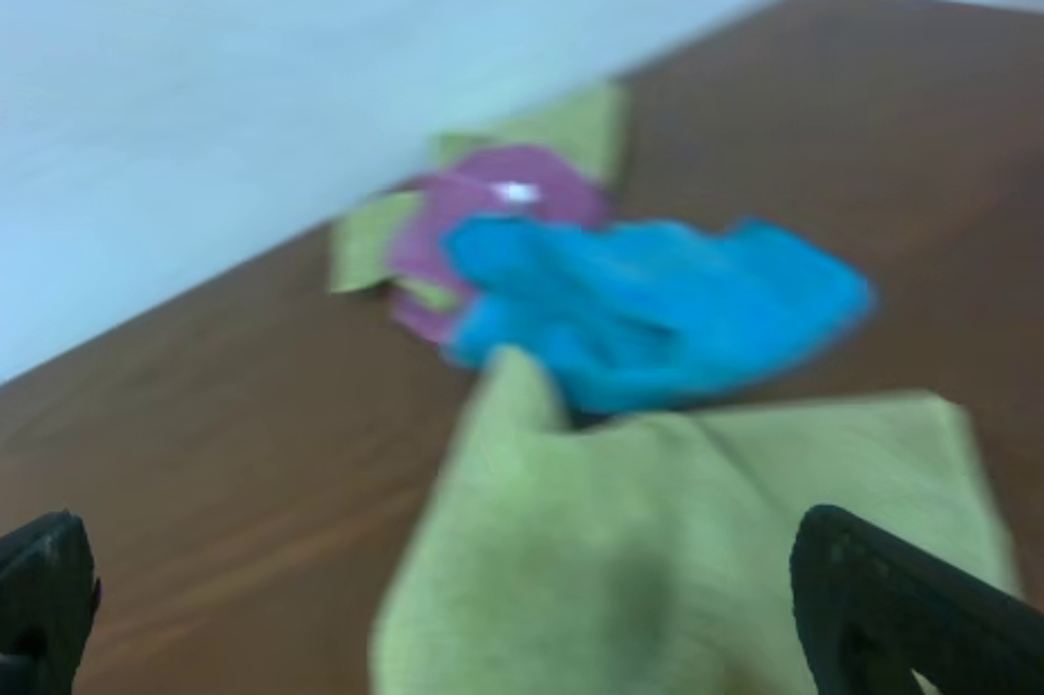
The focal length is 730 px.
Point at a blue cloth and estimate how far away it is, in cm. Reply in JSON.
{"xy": [665, 313], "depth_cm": 34.6}
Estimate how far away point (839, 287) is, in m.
0.346
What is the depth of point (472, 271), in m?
0.432
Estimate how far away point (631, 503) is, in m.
0.253
